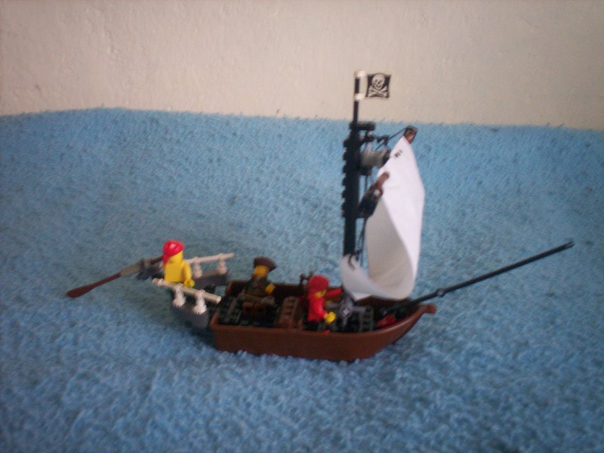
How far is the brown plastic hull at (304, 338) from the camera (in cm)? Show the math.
Edge pixels: (213, 314), (409, 331)
Actual size ≈ 13.0 cm
Size in the image = √((409 − 213)² + (331 − 314)²) = 197 px
Focal length ≈ 630 px
Depth = focal length × actual size ÷ size in the image = 630 × 13.0 ÷ 197 = 41.6 cm
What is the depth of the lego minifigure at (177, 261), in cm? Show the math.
Edge pixels: (173, 239), (184, 286)
Actual size ≈ 3.1 cm
Size in the image = √((184 − 173)² + (286 − 239)²) = 48 px
Depth = focal length × actual size ÷ size in the image = 630 × 3.1 ÷ 48 = 40.7 cm
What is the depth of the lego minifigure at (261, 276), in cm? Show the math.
Edge pixels: (260, 256), (260, 297)
Actual size ≈ 2.7 cm
Size in the image = 297 − 256 = 41 px
Depth = focal length × actual size ÷ size in the image = 630 × 2.7 ÷ 41 = 41.5 cm
